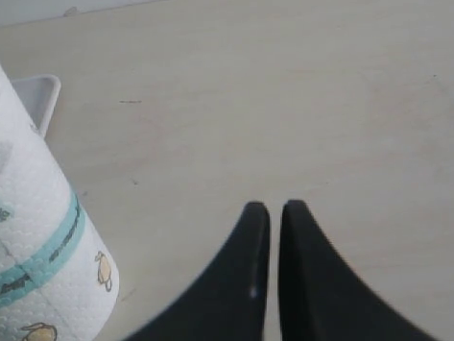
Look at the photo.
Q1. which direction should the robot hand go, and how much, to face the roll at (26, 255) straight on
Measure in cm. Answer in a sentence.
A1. Move 12 centimetres left and 8 centimetres down to align with the roll at (26, 255).

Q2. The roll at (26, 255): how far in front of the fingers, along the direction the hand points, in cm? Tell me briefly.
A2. 9 centimetres forward.

